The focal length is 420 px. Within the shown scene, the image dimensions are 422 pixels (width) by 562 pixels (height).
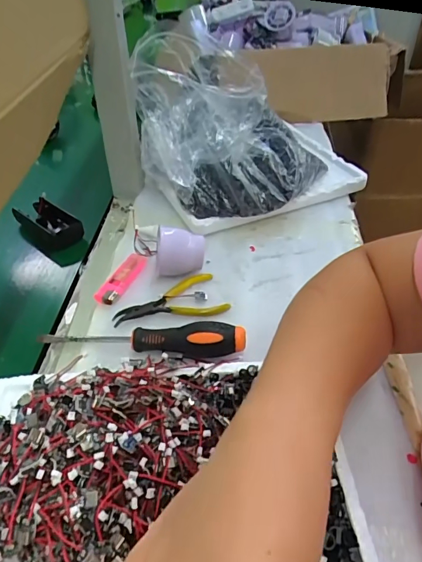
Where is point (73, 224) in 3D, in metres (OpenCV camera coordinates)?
(-0.175, -0.072, 0.536)

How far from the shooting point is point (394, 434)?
34.1 centimetres

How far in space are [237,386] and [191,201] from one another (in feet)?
0.861

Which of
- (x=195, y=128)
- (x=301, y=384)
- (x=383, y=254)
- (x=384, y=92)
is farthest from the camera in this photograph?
(x=384, y=92)

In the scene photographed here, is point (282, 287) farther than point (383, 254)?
Yes

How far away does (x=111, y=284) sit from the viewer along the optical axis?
450 mm

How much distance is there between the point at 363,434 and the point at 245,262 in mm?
232

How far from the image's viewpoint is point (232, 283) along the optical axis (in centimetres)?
47.0

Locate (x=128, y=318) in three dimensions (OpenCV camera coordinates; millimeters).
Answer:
(-83, 37, 421)

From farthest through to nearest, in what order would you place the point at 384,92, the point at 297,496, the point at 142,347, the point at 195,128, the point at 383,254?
the point at 384,92 > the point at 195,128 > the point at 142,347 > the point at 383,254 > the point at 297,496

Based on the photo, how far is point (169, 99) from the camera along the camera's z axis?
0.522 meters

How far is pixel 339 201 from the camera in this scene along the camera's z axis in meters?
0.602

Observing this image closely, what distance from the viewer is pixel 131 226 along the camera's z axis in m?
0.522

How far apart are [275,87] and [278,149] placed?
0.337ft

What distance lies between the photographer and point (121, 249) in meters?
0.505

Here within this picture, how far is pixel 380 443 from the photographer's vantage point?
33.6 centimetres

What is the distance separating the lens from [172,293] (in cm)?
44.4

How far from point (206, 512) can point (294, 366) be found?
103 mm

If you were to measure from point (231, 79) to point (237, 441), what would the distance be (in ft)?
1.556

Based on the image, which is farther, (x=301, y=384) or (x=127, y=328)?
(x=127, y=328)

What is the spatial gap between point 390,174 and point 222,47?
70.5cm

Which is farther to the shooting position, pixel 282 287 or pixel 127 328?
pixel 282 287

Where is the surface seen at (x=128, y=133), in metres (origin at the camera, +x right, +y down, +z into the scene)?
(-0.108, -0.193, 0.551)
